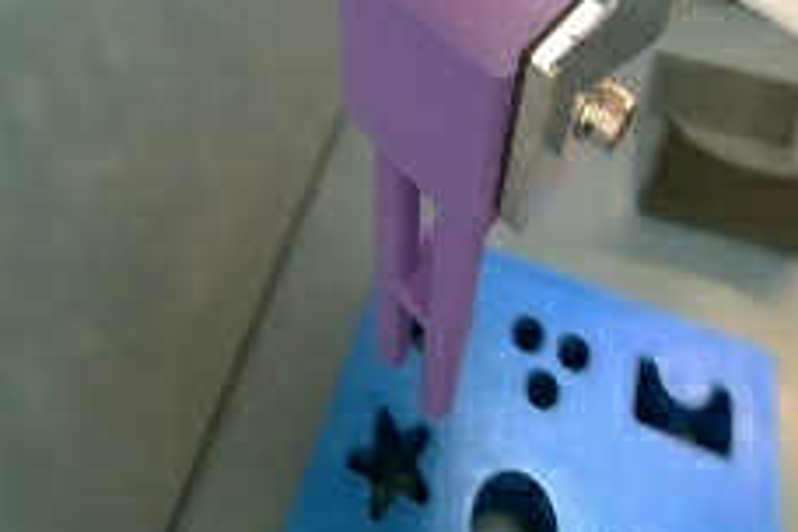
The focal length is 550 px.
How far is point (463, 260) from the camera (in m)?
0.167
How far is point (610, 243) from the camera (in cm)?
40.2
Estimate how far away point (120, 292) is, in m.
0.307
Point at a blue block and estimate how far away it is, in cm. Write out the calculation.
Location: (631, 449)
Opposite edges: (313, 458), (775, 458)
Size in the image = 775 - 313 = 462 px
Real size: about 23.7 cm
Distance from the camera = focal length * real size / size in the image = 550 * 23.7 / 462 = 28.2 cm
